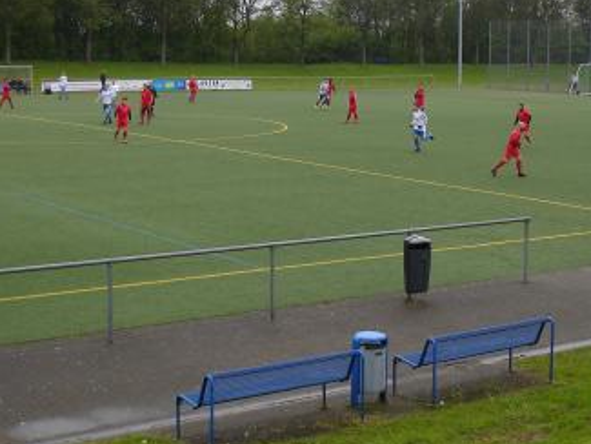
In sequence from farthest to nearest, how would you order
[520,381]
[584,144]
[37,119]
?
[37,119] > [584,144] > [520,381]

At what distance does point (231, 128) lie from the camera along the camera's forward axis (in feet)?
149

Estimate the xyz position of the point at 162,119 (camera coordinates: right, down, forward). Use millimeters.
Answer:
(-6230, -4834, 50914)

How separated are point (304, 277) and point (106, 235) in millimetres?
5211

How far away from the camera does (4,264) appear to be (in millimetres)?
18344

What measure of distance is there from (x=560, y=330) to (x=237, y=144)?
82.1 ft

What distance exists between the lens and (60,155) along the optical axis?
34.5 m

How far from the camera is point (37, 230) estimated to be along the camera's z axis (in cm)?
2148

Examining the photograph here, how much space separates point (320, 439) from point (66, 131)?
3502 cm

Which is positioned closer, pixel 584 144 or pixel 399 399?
pixel 399 399

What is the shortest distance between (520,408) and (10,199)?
1714 cm

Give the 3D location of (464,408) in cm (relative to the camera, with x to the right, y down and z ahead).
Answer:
(172, 190, 1103)

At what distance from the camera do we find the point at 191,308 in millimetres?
15326

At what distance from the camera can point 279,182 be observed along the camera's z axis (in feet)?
93.0

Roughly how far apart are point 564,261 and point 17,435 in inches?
444

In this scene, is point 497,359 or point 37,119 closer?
point 497,359

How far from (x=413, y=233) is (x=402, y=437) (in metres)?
6.59

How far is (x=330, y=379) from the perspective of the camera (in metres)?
10.7

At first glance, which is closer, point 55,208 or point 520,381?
point 520,381

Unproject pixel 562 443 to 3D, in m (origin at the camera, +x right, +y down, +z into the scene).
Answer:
(2.42, 2.00, 9.79)

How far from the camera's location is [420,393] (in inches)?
459

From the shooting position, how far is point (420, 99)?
130 feet

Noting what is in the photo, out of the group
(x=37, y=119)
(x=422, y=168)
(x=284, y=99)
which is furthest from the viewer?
(x=284, y=99)
